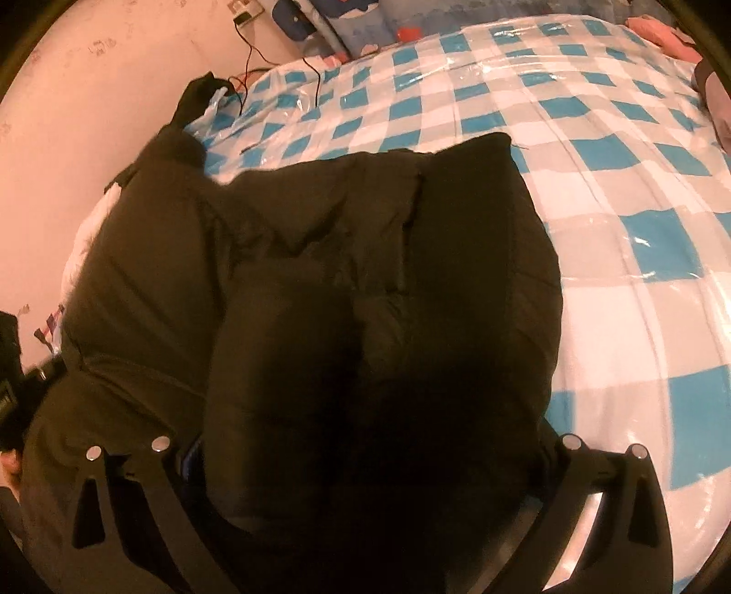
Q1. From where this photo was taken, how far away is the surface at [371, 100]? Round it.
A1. 43 centimetres

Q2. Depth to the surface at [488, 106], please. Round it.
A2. 28 centimetres

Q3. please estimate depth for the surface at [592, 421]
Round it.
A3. 9 centimetres

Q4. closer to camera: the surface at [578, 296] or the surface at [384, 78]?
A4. The surface at [578, 296]

